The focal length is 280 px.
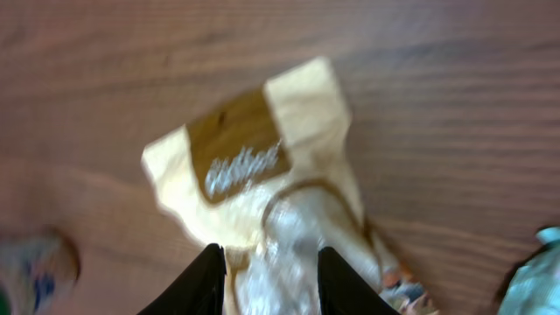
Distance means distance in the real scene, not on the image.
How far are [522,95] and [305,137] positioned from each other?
0.129 metres

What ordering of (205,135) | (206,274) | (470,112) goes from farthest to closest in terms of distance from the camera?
(205,135)
(470,112)
(206,274)

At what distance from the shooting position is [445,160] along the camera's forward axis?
0.181 metres

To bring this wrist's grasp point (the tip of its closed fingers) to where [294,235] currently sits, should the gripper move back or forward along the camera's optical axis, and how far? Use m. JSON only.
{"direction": "forward", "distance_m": 0.094}

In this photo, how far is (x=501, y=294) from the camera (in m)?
0.188

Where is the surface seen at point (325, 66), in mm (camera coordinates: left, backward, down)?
(-32, -188, -59)

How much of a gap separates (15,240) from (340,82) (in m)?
0.363

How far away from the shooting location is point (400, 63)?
6.96 inches

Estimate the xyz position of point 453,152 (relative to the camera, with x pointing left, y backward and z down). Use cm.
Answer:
(-11.2, -17.9, -0.2)

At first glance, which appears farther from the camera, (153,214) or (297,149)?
(153,214)

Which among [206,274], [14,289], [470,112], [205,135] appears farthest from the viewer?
[14,289]

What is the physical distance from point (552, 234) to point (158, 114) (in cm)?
28.0

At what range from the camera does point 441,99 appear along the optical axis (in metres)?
0.175

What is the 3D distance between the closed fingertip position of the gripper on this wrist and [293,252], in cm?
10.1

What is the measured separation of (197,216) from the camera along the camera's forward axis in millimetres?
213

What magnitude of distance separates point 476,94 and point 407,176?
0.210ft

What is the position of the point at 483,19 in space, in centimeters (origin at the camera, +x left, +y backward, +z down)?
(-11.9, -16.2, -7.9)

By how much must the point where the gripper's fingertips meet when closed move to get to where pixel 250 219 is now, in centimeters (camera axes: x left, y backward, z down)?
(1.8, -10.2, 0.9)

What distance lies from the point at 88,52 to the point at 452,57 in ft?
0.882

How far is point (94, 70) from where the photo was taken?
23.3cm

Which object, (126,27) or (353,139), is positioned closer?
(353,139)

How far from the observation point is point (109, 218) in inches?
10.20

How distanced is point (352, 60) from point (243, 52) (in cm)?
7.5

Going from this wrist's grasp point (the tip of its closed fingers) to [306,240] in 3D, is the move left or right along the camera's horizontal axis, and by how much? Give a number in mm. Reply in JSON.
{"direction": "right", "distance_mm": 20}

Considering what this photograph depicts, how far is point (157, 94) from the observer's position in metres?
0.223

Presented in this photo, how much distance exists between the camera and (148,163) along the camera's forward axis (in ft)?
0.768

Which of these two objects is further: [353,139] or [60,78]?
[60,78]
